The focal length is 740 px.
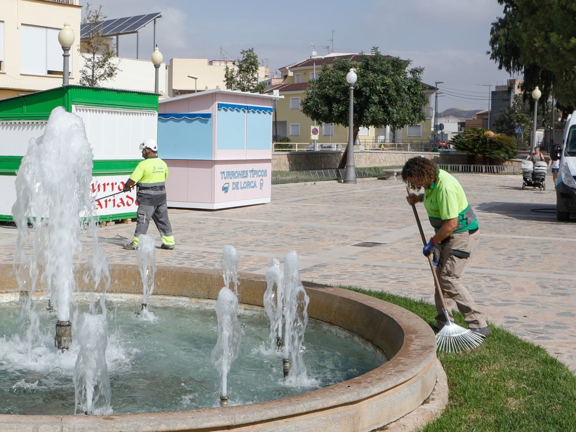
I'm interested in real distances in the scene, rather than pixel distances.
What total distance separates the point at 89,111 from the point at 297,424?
35.4ft

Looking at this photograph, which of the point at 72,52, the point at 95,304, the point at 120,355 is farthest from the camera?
the point at 72,52

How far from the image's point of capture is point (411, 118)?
35337 millimetres

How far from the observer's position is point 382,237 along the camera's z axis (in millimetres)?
13109

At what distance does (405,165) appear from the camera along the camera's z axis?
603cm

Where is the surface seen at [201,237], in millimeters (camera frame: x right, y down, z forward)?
(-1456, 369, 12510)

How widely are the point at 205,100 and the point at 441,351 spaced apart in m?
12.2

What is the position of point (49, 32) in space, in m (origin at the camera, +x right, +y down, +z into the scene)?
(-10.58, -8.16, 32.83)

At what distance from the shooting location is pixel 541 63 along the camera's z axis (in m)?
38.9

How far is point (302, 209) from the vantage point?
59.2 ft

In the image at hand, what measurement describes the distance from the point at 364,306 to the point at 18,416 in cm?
342

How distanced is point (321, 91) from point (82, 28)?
20365 millimetres

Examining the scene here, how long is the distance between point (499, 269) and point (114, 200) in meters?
7.38

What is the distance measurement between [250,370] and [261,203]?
43.5 feet

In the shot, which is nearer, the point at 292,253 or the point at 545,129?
the point at 292,253

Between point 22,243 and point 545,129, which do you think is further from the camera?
point 545,129

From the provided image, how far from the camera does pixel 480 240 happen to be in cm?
1285

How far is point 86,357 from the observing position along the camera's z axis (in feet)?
14.3

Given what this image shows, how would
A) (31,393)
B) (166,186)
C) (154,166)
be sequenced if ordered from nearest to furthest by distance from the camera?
(31,393)
(154,166)
(166,186)

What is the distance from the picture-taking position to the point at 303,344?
6.45 meters

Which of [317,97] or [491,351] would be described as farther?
[317,97]

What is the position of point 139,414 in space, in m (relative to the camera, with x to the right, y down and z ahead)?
(-0.71, 0.96, 3.56)

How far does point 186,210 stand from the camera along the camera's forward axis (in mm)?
17131
